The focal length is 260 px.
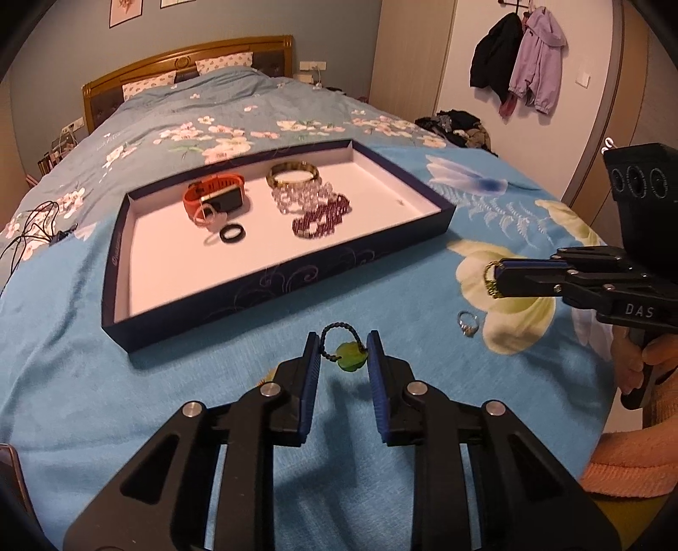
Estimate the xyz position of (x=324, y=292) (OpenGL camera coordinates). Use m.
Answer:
(-0.012, -0.013, -0.182)

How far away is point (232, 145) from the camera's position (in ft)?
1.59

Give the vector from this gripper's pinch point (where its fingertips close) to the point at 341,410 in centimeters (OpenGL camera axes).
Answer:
(0.0, -4.0, 0.3)

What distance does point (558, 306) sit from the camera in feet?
0.63

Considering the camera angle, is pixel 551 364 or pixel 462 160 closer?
pixel 551 364

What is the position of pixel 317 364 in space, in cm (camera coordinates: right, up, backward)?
(-1.0, -3.8, -10.3)

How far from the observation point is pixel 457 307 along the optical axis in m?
0.18

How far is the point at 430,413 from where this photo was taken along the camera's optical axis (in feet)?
0.22

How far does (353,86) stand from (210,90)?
1499mm

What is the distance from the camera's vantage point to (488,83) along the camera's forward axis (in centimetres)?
108.8

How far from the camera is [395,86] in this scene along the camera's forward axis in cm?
189.3

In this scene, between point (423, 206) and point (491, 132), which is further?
point (491, 132)

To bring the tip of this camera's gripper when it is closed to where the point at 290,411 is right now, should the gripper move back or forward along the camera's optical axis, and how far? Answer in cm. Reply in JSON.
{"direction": "back", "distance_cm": 5.8}

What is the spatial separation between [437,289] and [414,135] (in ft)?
2.50

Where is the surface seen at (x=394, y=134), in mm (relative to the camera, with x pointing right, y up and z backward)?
(166, 439, -734)

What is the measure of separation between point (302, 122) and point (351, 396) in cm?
88.2

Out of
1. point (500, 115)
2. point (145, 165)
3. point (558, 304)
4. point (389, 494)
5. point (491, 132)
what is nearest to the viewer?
point (389, 494)

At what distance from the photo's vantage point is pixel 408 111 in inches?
75.08

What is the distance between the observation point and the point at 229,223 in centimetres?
22.3

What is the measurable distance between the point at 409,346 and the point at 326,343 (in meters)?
0.05

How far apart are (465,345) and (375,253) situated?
3.81 inches

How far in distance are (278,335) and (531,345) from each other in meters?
0.19

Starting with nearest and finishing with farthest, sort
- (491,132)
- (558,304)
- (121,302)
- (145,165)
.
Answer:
(121,302), (558,304), (145,165), (491,132)

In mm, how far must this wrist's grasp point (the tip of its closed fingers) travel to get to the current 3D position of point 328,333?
30

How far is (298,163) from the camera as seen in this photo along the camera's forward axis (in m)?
0.30

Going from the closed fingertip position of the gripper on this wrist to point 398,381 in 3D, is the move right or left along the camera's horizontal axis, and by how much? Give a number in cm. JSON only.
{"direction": "right", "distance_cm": 2.1}

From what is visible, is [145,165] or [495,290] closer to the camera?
[495,290]
